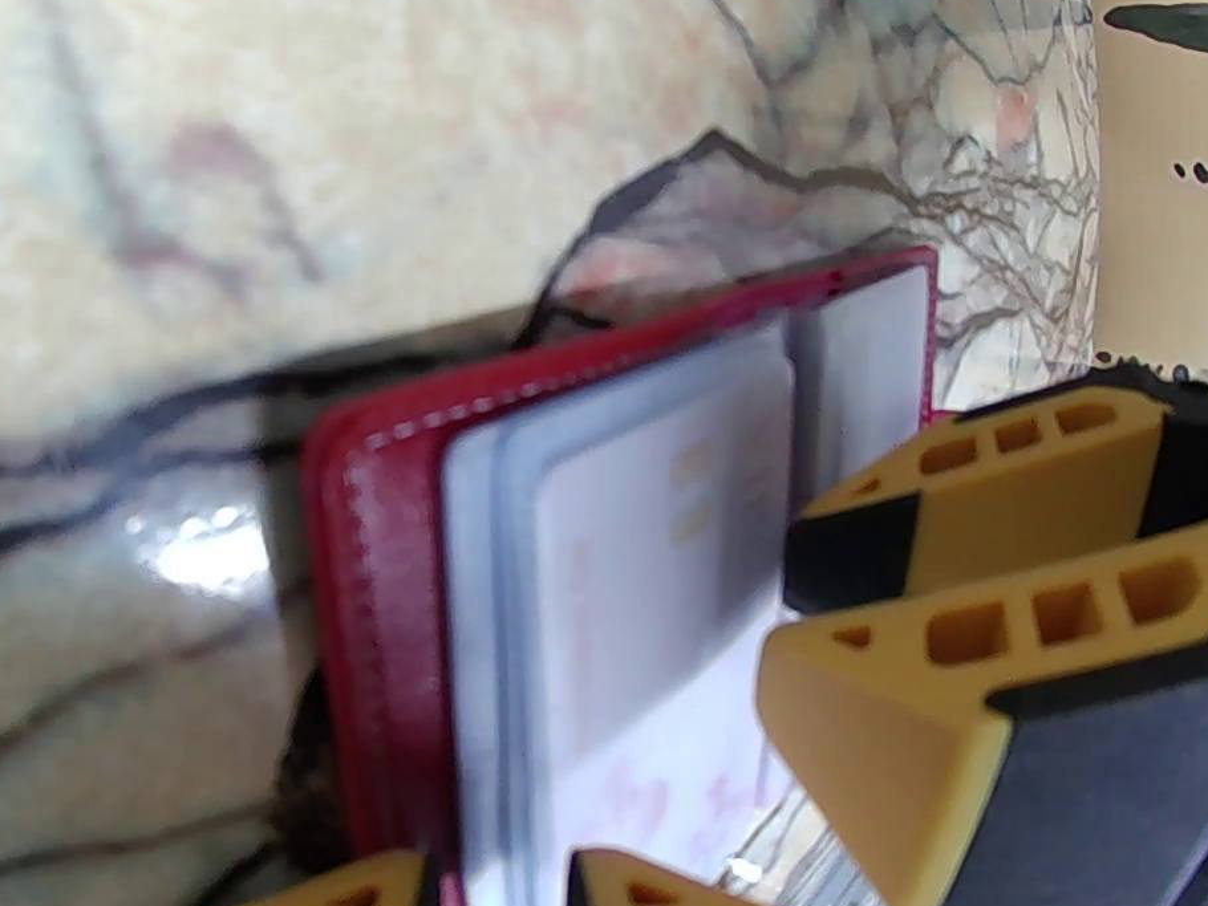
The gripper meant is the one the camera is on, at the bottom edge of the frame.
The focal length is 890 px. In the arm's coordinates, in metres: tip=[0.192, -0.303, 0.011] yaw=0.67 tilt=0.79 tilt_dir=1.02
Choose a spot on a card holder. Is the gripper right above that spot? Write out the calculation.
Card holder: at (375, 453)
Spot straight below the gripper: (458, 850)
Gap right in the picture ≈ -0.011 m
Gap up in the picture ≈ 0.048 m
Picture right, in the arm's axes = (cos(yaw), sin(yaw)) = (cos(0.67), sin(0.67)) = (0.784, 0.621)
Picture up, in the arm's axes = (-sin(yaw), cos(yaw)) = (-0.621, 0.784)
Move = gap right × picture right + gap up × picture up = -0.011 × (0.784, 0.621) + 0.048 × (-0.621, 0.784) = (-0.038, 0.031) m
Target = tip + move = (0.192, -0.303) + (-0.038, 0.031) = (0.154, -0.272) m
Length of the move = √((-0.038)² + 0.031²) = 0.049 m
Lined up (within 0.02 m)? 0.049 ≥ 0.02, so no
